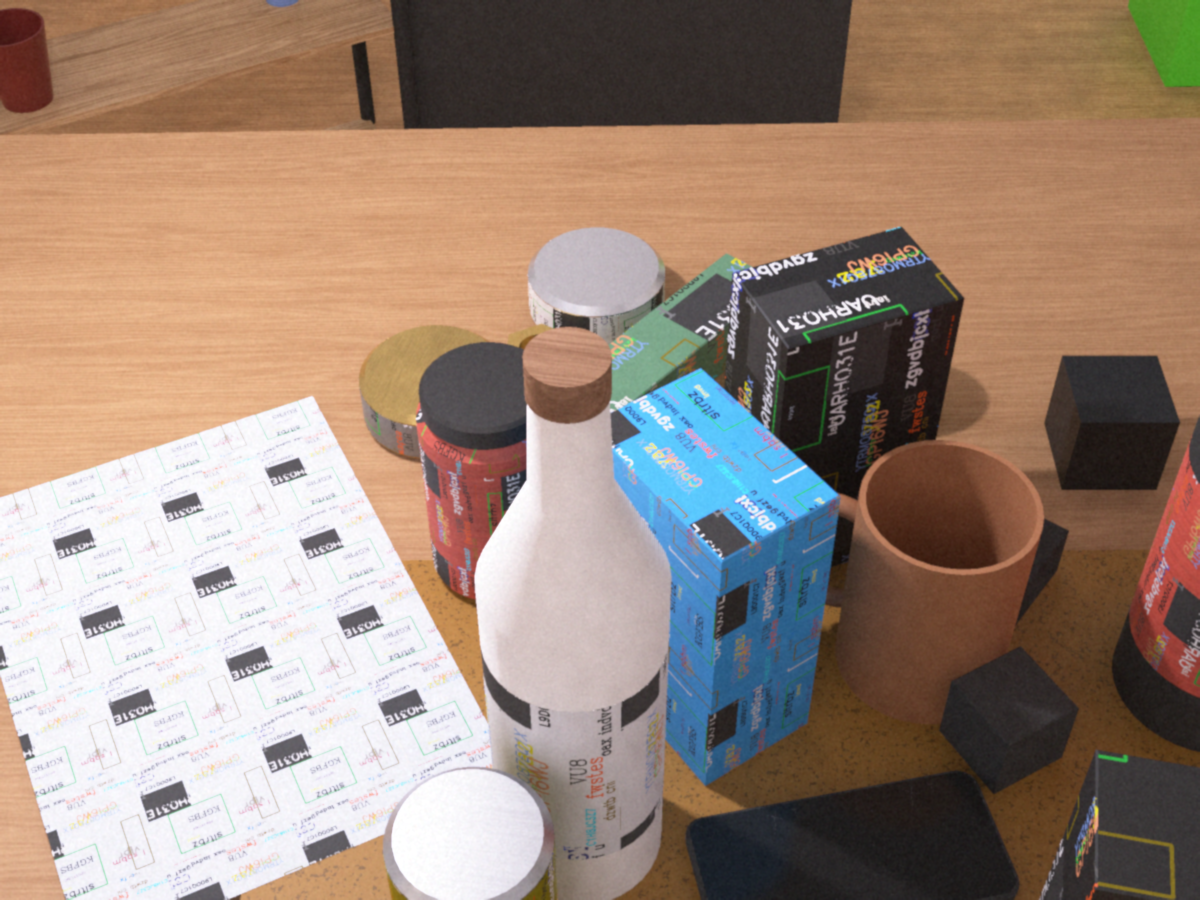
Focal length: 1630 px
Query: Where along the depth axis is the block at (1110, 422), counting from the camera? Use inches. A rough figure will do.
Result: 35
Query: Where along the depth axis is the jar at (471, 452), counting from the camera? Use inches. A rough figure will do.
Result: 31
Query: Where along the depth axis is the point at (900, 517), counting from the camera? Use inches. A rough figure will do.
Result: 32
